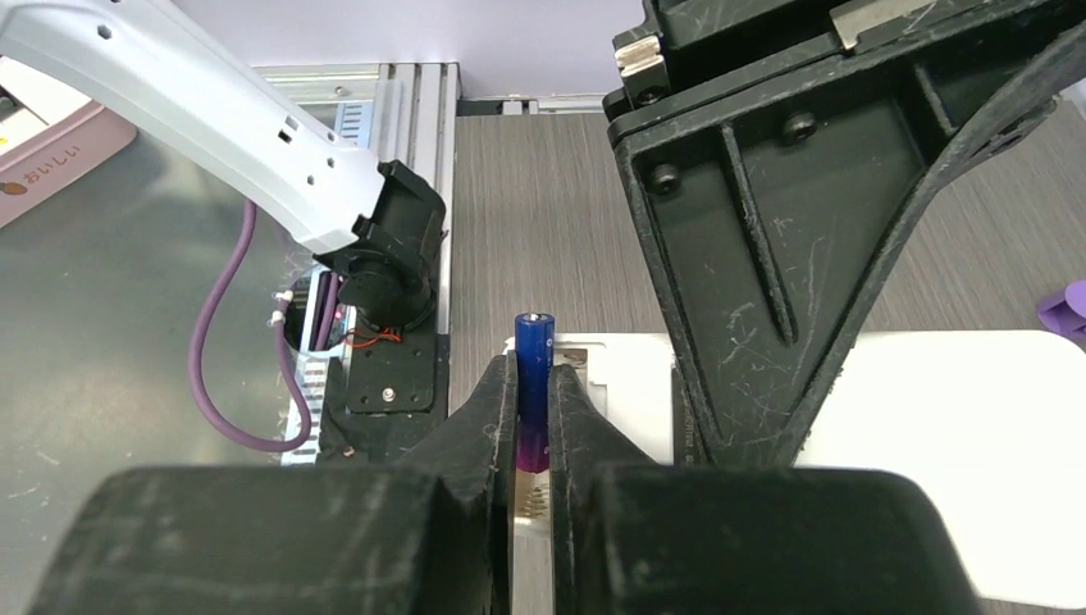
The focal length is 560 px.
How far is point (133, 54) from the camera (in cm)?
26.0
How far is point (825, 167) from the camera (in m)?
0.118
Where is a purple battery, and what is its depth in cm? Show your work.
Pixel: (534, 336)
Opposite edges: (534, 313), (534, 472)
Apparent span = 472 - 313 = 159 px
Physical span ≈ 3.8 cm
Depth = focal length * physical span / apparent span = 560 * 3.8 / 159 = 13.4 cm
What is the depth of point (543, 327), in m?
0.135
